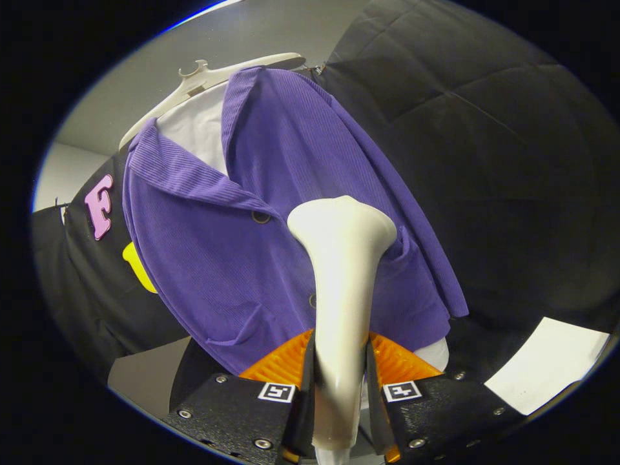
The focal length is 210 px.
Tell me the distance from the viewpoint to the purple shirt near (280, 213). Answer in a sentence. The purple shirt near (280, 213) is at a depth of 22.6 centimetres.
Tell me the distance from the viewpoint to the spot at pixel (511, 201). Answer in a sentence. The spot at pixel (511, 201) is at a depth of 35.9 centimetres.
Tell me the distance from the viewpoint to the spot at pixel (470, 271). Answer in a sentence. The spot at pixel (470, 271) is at a depth of 58.5 centimetres.
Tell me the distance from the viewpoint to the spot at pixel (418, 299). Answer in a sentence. The spot at pixel (418, 299) is at a depth of 22.6 centimetres.
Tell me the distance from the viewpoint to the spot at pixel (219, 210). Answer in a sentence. The spot at pixel (219, 210) is at a depth of 23.2 centimetres.
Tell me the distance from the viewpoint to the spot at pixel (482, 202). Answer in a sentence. The spot at pixel (482, 202) is at a depth of 45.9 centimetres.
